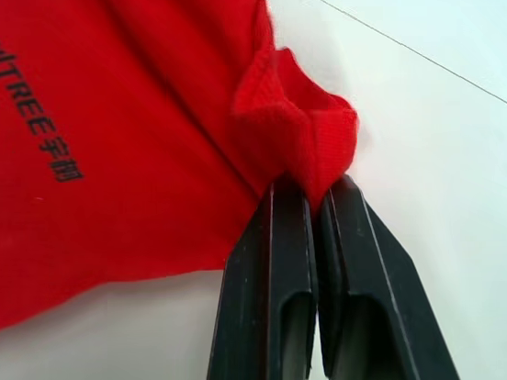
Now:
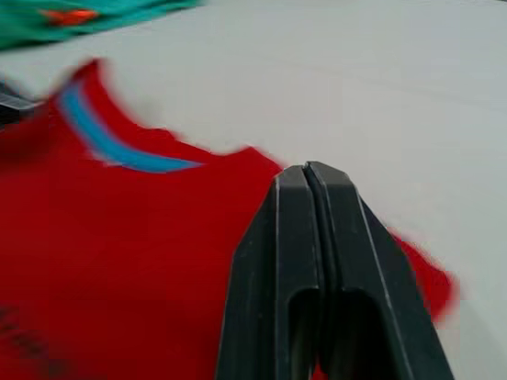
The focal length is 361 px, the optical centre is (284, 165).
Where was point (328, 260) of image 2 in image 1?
on the gripper
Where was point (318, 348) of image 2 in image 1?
on the gripper
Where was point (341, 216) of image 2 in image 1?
on the gripper
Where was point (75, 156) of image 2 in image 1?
out of view
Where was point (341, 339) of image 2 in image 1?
on the gripper
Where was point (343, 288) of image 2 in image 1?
on the gripper
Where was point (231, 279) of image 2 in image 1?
on the gripper
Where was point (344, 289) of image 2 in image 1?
on the gripper
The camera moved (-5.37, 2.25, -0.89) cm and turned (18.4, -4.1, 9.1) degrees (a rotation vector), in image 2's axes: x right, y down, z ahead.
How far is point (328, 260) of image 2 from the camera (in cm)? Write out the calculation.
Match in image 1: it moves with the camera, so can't triangulate
Depth by eye ~ 5.9 cm
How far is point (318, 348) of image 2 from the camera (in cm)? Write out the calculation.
Match in image 1: it moves with the camera, so can't triangulate
Depth by eye ~ 6.2 cm
